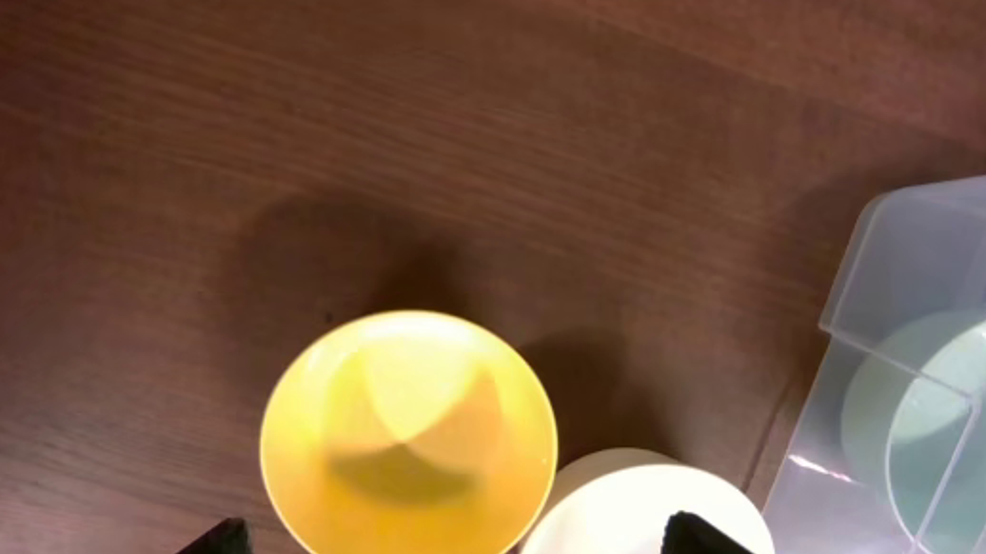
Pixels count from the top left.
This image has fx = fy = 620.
Are my finger tips less than 10 centimeters off from the yellow bowl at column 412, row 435? Yes or no? -> no
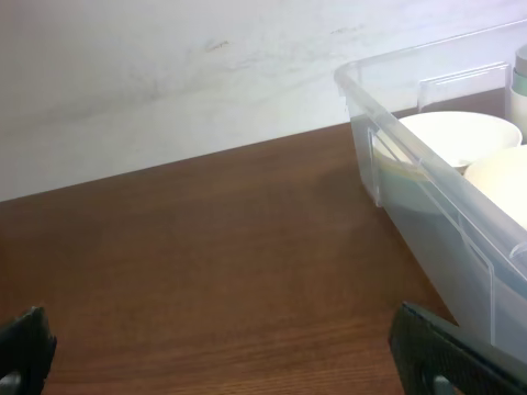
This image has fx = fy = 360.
Are my finger tips less than 20 centimeters off from the container at column 503, row 281? Yes or no? -> yes
